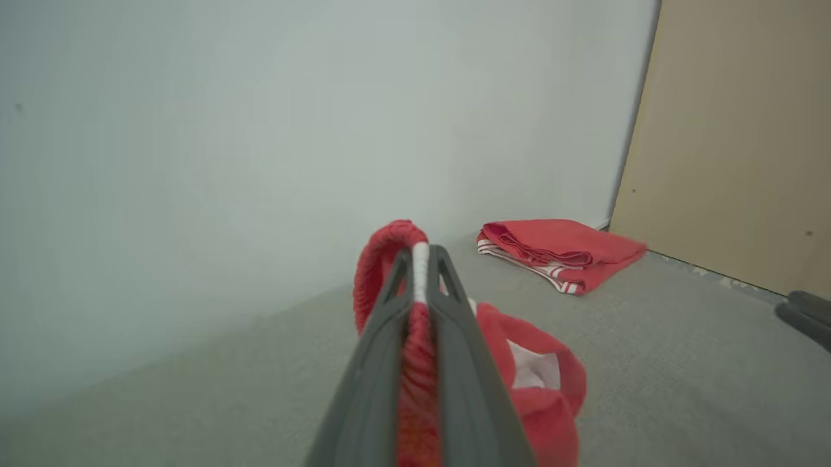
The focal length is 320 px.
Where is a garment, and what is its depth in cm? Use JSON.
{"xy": [572, 253], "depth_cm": 40.9}
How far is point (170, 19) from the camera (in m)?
0.35
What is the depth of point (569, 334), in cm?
32.9
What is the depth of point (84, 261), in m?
0.37
